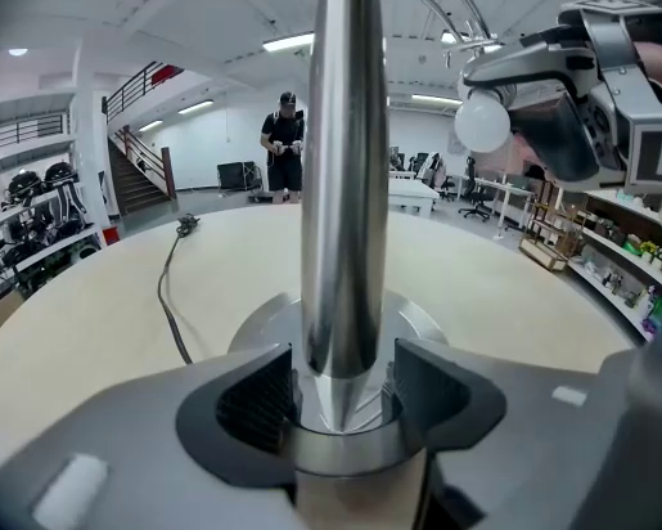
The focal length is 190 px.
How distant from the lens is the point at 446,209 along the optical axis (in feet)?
12.781

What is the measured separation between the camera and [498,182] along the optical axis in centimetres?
348.0

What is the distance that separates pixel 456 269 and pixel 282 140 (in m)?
2.336

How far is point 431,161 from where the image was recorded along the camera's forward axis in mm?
3268

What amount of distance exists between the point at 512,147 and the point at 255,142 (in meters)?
6.001

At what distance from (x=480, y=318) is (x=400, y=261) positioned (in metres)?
0.138

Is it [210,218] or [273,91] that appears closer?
[210,218]

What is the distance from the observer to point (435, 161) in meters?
3.219

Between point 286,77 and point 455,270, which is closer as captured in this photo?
point 455,270

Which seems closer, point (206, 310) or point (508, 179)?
point (206, 310)

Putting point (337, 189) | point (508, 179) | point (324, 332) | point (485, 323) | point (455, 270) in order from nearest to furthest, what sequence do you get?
point (337, 189), point (324, 332), point (485, 323), point (455, 270), point (508, 179)

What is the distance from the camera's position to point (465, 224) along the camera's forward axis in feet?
9.613

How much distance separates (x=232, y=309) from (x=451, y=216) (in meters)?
4.141

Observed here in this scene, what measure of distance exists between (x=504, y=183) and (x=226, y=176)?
6.345 m

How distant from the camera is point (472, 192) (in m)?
3.230

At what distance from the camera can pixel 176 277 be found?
0.246m

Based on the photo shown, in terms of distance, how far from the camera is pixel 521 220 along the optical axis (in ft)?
8.813

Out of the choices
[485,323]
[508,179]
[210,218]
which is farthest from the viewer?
[508,179]

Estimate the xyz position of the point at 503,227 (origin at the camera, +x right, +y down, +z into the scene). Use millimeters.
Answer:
(3157, -655, 2763)

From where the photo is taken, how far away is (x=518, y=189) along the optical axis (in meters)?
2.568

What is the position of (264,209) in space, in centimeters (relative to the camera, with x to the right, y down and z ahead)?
(-21.3, -17.4, 58.4)

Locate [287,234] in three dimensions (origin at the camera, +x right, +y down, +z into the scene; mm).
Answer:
(-89, -61, 388)

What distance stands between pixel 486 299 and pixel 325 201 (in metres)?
0.234
